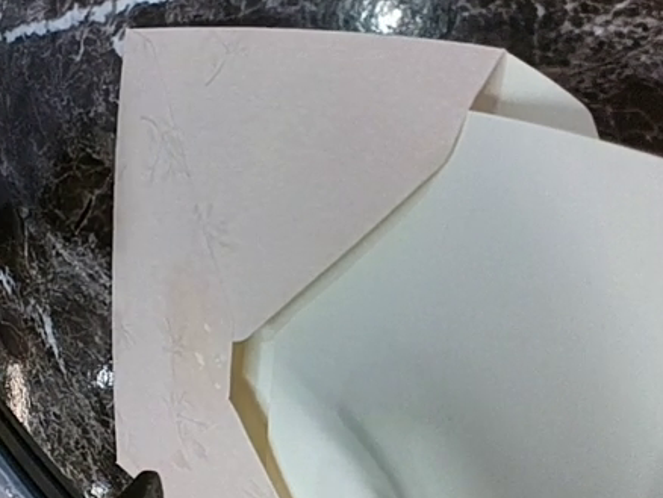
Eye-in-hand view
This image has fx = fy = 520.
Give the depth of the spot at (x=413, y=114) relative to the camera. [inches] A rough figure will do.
4 in
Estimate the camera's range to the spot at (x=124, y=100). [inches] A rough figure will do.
6 in
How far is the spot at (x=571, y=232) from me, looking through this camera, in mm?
81 mm
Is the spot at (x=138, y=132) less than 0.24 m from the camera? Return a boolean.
true
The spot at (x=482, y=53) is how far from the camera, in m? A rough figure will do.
0.09 m
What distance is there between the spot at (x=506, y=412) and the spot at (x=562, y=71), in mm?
63 mm
